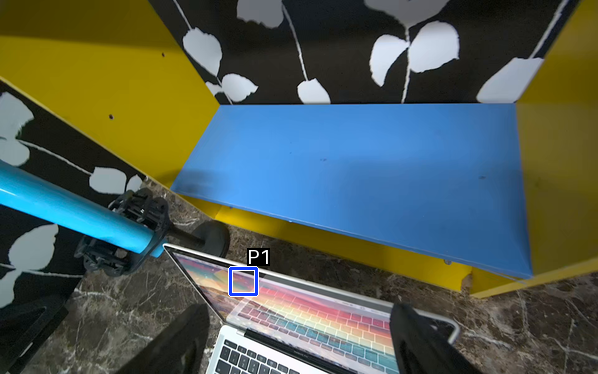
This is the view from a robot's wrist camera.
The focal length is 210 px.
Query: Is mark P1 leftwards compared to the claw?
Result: Yes.
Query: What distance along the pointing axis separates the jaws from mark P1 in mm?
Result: 104 millimeters.
